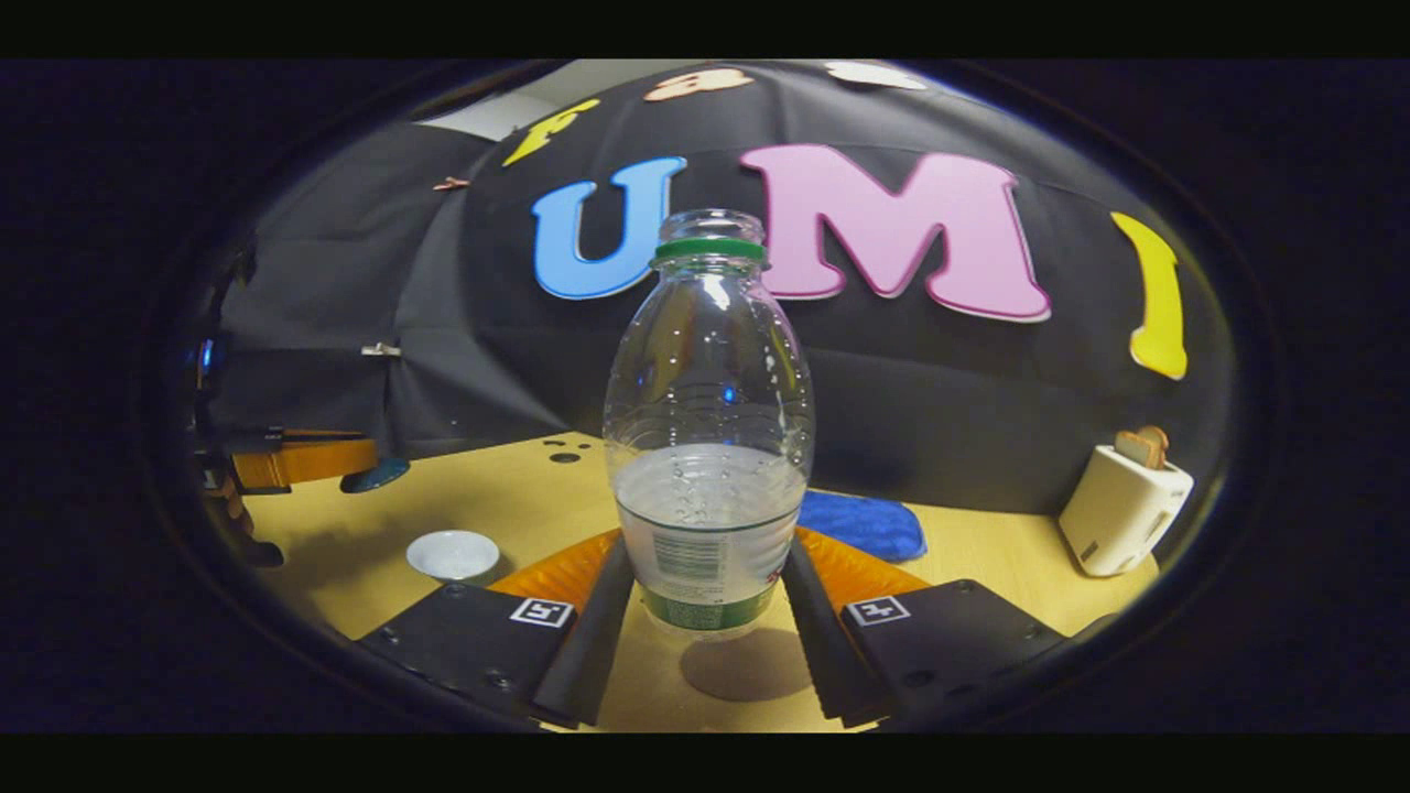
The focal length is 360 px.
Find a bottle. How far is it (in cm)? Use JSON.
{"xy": [707, 414], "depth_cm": 9.0}
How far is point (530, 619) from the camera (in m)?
0.070
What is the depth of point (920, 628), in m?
0.061
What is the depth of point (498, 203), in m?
0.632
